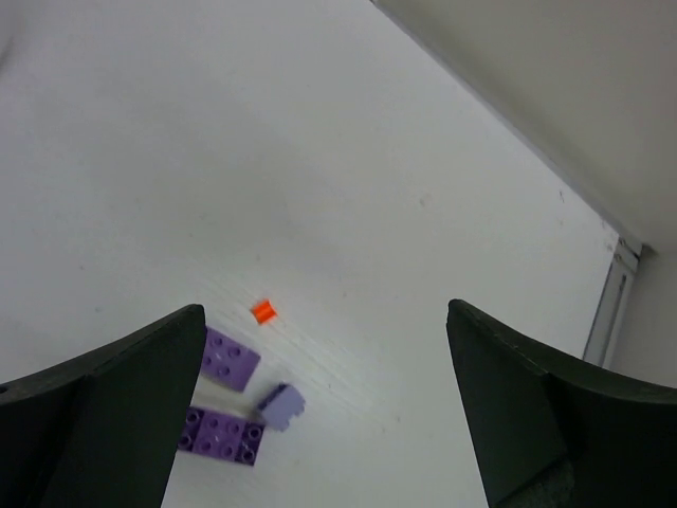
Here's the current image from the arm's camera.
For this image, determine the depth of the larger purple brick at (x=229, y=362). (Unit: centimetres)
about 32.0 cm
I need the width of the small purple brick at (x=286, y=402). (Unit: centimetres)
about 3.2 cm
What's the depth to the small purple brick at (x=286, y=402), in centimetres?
about 31.8 cm
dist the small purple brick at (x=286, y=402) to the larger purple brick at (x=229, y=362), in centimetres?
about 5.3 cm
